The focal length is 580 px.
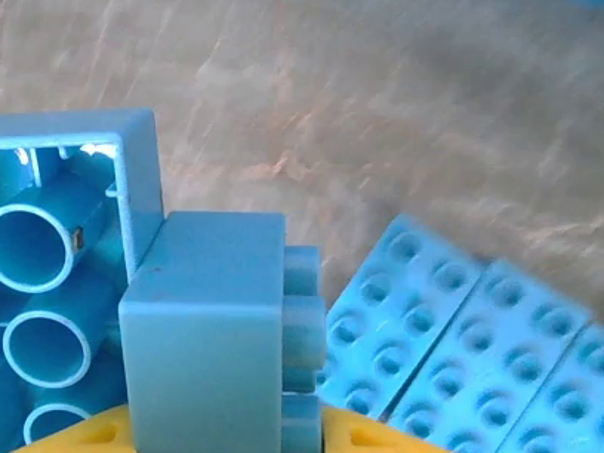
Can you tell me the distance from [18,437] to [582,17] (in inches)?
8.04

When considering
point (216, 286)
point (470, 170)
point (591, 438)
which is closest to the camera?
point (216, 286)

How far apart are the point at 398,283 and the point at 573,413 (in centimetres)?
6.3

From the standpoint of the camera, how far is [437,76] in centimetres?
20.3

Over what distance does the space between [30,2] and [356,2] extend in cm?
12.7

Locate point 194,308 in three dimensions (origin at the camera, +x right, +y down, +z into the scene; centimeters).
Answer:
(-1.2, 0.9, 6.4)

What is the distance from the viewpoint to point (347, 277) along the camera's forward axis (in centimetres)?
20.6

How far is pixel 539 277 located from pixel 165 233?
0.15 m

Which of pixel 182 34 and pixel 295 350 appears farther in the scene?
pixel 182 34

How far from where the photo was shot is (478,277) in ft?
0.60

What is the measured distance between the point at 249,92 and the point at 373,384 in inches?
4.29

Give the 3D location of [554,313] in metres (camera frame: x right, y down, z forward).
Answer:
(0.075, 0.026, 0.181)

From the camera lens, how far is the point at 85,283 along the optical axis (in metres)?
0.09

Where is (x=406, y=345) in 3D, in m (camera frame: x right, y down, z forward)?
(0.032, 0.037, 0.184)

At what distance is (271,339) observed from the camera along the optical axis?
0.214 feet

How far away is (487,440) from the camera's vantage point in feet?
0.60

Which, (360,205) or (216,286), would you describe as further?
(360,205)

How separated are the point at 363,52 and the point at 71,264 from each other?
154mm

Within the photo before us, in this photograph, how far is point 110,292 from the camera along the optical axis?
0.09 metres

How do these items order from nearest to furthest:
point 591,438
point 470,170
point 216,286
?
point 216,286, point 591,438, point 470,170

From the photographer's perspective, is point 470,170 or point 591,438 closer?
point 591,438

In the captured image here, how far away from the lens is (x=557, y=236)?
0.20 m

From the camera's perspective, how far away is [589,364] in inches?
7.09
